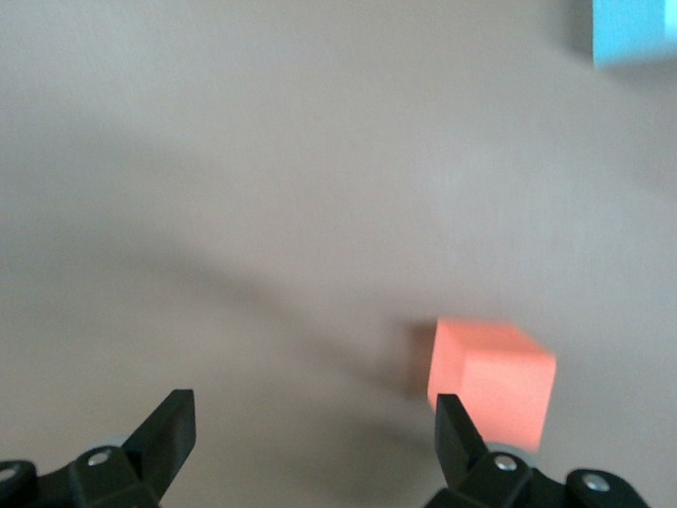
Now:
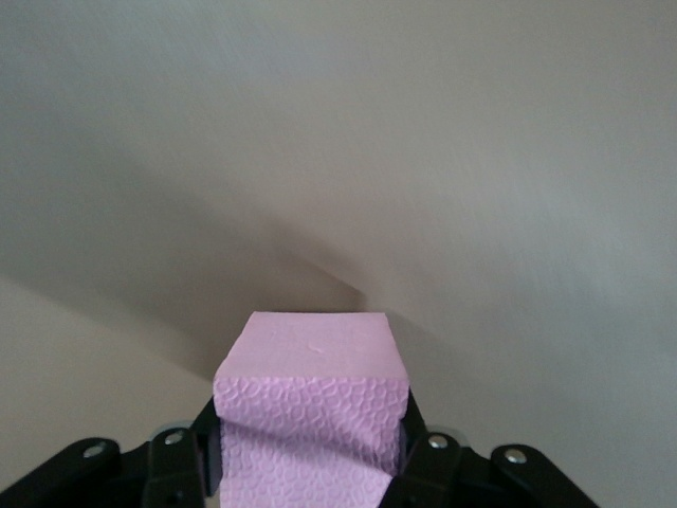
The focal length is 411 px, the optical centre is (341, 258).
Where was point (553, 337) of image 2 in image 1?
[404, 15]
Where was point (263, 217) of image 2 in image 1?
out of view
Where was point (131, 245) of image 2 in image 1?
out of view
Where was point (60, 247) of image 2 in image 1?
out of view
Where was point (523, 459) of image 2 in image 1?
on the gripper
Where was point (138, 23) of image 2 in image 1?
out of view
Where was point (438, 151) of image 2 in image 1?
out of view
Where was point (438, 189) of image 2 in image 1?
out of view
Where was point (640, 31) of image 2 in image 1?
out of view
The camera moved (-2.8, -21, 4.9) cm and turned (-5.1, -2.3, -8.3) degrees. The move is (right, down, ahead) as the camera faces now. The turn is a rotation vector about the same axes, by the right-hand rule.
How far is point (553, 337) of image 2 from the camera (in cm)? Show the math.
Match in image 1: (404, 15)
Lens distortion: small
Without the rotation = (404, 15) rotated by (5.1, 2.3, 8.3) degrees = (465, -26)
Disparity in y = -26 - 337 = -363 px
Pixels from centre = -26 - 258 = -284 px
Depth = (focal length * move down - pixels from centre * move ahead) / disparity = (411 * (-21) - (-284) * 4.9) / (-363) = (-8631 - (-1391.6)) / (-363) = -7239.4 / (-363) = 19.9 cm
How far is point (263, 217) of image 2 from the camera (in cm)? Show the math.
Match in image 1: out of view, so can't triangulate
Estimated depth ~ 18.2 cm
